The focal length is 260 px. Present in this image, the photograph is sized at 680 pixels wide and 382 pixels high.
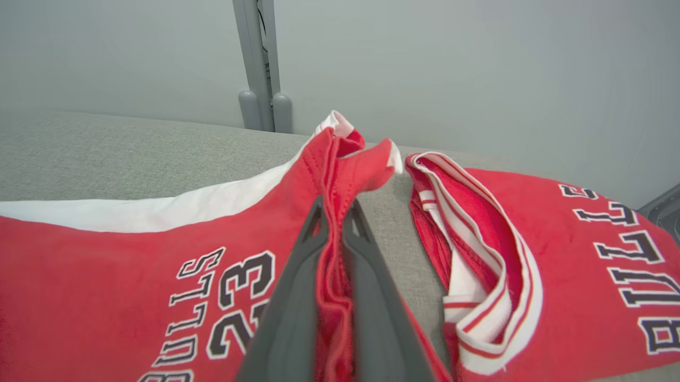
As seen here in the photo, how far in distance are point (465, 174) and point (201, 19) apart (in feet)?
1.607

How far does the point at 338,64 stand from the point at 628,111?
0.570m

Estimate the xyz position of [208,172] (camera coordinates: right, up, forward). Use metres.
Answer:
(-0.120, 0.014, 0.240)

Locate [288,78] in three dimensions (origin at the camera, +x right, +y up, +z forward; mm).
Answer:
(-99, 215, 514)

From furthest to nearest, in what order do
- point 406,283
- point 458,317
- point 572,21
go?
point 572,21
point 406,283
point 458,317

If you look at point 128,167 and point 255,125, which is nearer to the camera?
point 128,167

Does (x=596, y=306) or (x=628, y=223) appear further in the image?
(x=628, y=223)

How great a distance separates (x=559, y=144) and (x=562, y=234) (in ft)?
1.633

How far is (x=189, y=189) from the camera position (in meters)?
0.223

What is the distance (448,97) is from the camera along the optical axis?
511 millimetres

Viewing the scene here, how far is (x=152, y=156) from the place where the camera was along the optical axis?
9.80 inches

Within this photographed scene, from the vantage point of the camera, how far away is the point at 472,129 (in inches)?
22.01

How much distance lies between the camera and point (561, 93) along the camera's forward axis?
476 mm

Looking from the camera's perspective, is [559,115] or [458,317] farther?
[559,115]

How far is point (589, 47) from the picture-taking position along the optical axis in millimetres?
409

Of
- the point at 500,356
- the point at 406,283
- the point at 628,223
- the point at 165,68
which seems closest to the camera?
the point at 500,356

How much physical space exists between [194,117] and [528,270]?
0.655 m

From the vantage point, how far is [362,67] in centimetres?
48.3

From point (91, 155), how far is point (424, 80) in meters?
0.499

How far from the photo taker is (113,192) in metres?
0.212

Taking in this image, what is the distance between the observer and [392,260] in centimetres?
19.7

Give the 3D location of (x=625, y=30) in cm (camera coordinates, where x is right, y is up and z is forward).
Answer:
(45.2, 24.7, 38.1)

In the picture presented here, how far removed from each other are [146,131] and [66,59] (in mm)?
454
